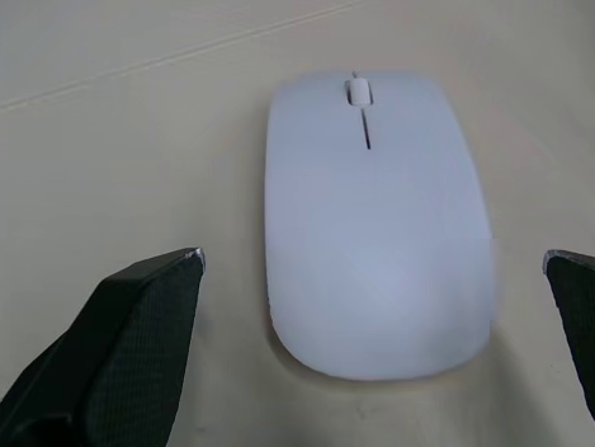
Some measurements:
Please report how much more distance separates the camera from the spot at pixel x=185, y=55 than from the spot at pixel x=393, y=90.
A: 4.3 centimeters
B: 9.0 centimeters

A

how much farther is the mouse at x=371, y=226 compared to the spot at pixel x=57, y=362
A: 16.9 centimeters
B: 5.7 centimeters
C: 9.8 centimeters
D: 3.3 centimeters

B

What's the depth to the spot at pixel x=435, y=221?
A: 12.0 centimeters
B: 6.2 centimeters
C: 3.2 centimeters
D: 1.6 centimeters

A

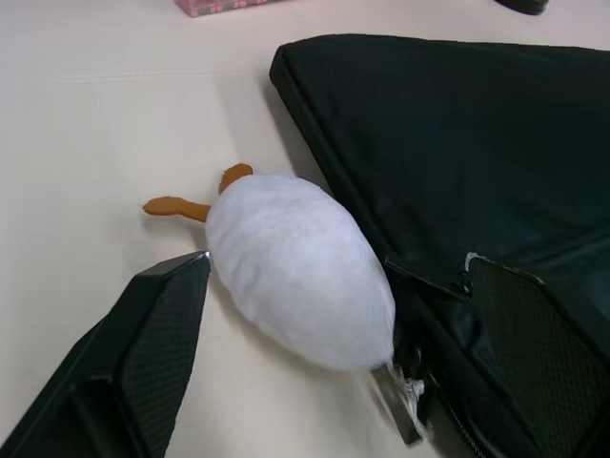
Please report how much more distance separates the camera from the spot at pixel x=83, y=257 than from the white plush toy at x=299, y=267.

2.5 centimeters.

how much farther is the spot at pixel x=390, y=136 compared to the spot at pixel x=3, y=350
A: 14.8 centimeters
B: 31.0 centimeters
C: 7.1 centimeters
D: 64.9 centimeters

C

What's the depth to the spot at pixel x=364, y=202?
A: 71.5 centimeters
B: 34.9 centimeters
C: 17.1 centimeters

C

